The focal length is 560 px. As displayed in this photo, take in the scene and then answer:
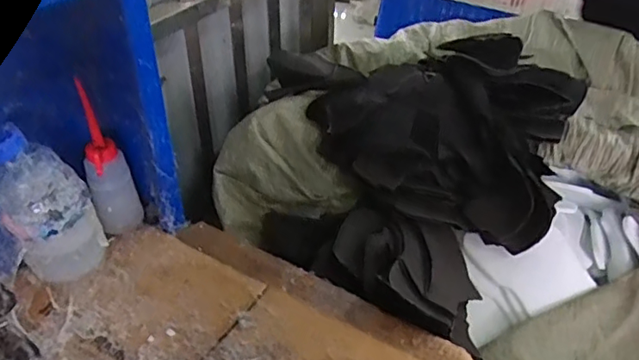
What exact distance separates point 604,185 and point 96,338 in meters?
0.704

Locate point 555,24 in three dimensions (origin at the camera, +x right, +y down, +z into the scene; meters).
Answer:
(0.432, -0.285, 1.020)

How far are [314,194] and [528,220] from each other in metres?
0.273

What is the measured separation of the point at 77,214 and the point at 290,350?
0.818 feet

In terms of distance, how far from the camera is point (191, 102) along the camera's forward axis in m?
0.836

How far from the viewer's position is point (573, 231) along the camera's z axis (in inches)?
32.10

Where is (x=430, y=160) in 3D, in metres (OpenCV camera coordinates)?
(0.135, -0.024, 0.680)

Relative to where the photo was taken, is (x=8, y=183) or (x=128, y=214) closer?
(x=8, y=183)

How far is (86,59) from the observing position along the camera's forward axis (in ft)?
1.961

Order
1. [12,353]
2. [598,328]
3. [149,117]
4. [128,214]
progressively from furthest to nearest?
[598,328]
[128,214]
[149,117]
[12,353]

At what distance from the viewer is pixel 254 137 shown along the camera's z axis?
740 mm

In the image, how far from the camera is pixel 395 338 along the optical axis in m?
0.547

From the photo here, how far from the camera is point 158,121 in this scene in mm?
578

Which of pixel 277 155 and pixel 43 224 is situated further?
pixel 277 155

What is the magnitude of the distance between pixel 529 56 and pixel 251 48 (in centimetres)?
46.6

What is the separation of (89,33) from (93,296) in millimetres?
274

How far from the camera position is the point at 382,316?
0.571 m

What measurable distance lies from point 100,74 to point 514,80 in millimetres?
525

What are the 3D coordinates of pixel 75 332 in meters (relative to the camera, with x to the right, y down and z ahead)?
(-0.238, 0.149, 0.542)

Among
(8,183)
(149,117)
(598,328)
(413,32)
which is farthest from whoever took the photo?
(413,32)

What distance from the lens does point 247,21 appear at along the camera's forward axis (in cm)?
96.4

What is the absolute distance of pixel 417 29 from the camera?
1.016 meters

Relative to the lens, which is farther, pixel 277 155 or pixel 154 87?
pixel 277 155
